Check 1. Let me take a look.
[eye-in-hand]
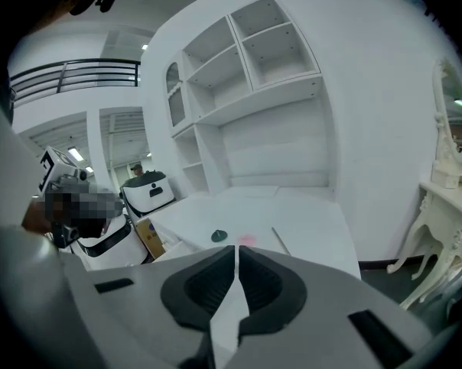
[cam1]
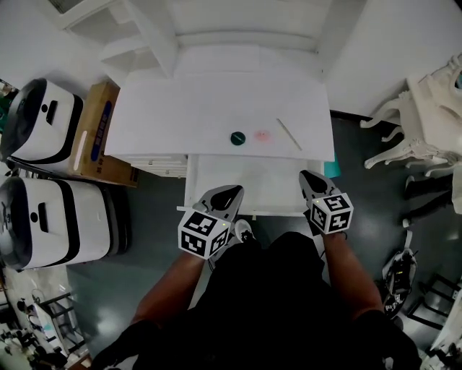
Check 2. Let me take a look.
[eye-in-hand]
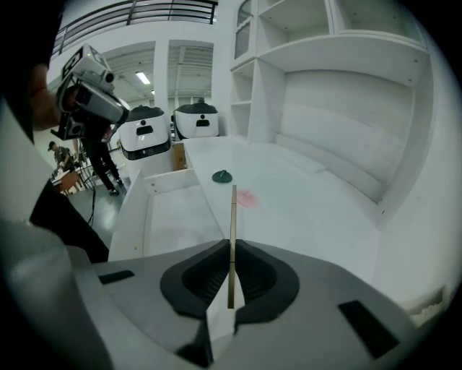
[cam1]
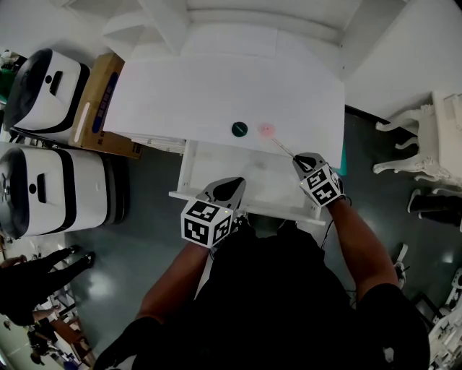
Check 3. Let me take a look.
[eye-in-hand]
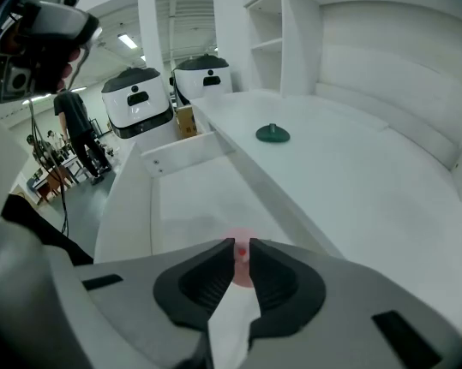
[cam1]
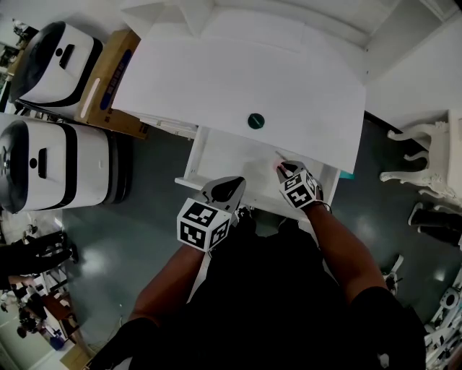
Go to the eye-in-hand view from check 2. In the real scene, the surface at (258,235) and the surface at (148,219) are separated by 0.354 metres, point to point.
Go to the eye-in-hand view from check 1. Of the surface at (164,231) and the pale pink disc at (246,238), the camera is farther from the surface at (164,231).
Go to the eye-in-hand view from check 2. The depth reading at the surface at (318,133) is 0.448 metres.
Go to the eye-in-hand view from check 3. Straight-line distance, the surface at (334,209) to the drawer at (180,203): 0.283 metres.
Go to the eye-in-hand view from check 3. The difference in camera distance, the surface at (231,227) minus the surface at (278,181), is 0.108 metres.
